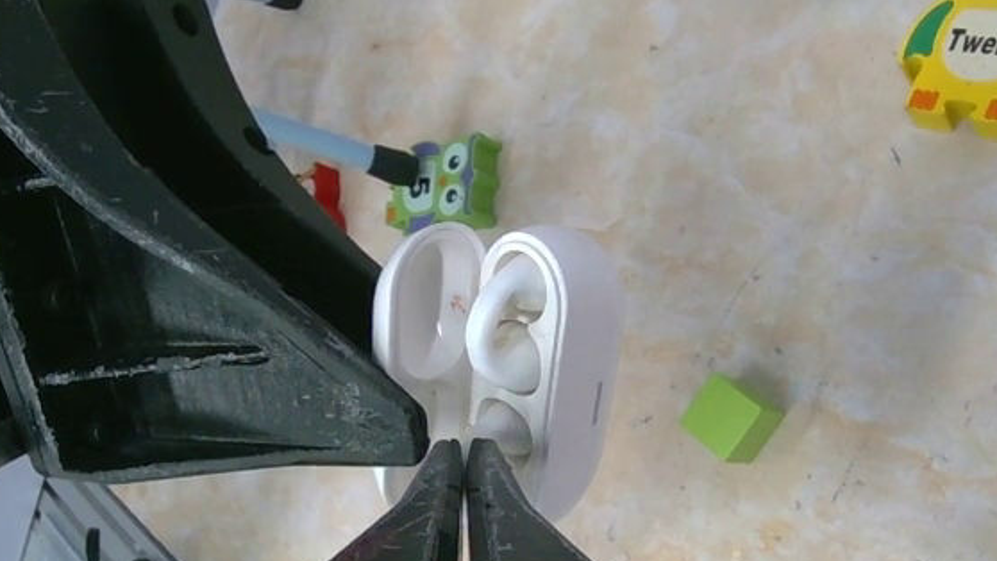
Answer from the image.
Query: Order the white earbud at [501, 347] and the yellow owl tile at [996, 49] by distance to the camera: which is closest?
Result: The white earbud is closer to the camera.
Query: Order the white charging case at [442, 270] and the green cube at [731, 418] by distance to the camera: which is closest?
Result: The white charging case is closer to the camera.
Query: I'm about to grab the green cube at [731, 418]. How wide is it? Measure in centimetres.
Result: My estimate is 3.1 centimetres.
